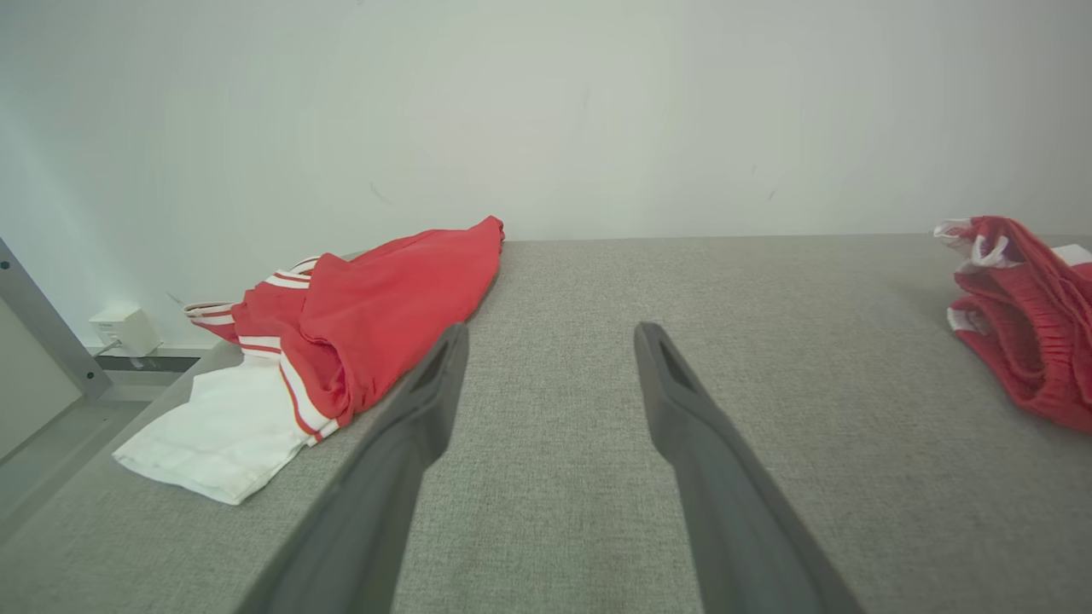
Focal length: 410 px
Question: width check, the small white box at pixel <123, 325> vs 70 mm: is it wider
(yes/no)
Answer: yes

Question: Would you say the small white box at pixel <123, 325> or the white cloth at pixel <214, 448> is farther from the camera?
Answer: the small white box

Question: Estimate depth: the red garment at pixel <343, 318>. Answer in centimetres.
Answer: roughly 27 cm

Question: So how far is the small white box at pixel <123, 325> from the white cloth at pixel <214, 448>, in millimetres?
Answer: roughly 760 mm

